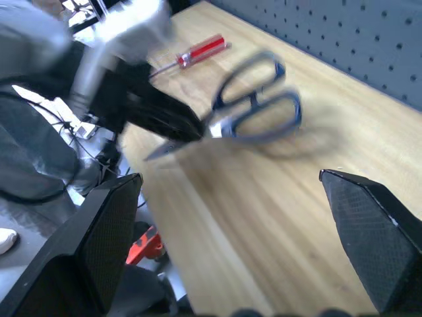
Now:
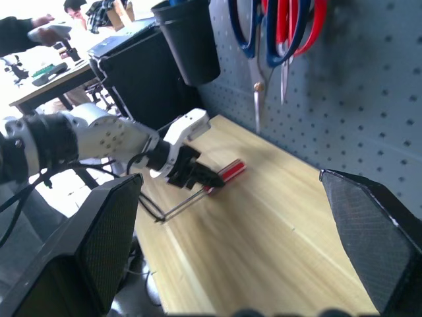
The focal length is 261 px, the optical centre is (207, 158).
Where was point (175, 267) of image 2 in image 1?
[144, 141]
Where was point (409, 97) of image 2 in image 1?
out of view
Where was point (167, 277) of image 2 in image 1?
[135, 150]
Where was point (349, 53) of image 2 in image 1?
out of view
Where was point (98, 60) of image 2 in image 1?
out of view
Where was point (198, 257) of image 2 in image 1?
hidden
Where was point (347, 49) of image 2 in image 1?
out of view
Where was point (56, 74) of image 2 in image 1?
out of view
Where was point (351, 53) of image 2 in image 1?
out of view
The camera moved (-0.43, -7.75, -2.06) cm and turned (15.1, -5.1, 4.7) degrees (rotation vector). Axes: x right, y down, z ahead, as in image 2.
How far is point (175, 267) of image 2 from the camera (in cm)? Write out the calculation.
Match in image 1: (144, 141)
Lens distortion: small
Without the rotation = (144, 141) rotated by (-15.1, 5.1, -4.7) degrees = (169, 215)
Shift in y = 215 - 267 = -52 px
Pixels from centre = 215 - 158 = 57 px
Depth = (focal length * move down - pixels from centre * move ahead) / shift = (261 * (-7.75) - 57 * (-2.06)) / (-52) = (-2022.75 - (-117.42)) / (-52) = -1905.33 / (-52) = 36.6 cm
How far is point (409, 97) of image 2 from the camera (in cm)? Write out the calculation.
Match in image 1: out of view, so can't triangulate
Estimated depth ≈ 21.8 cm
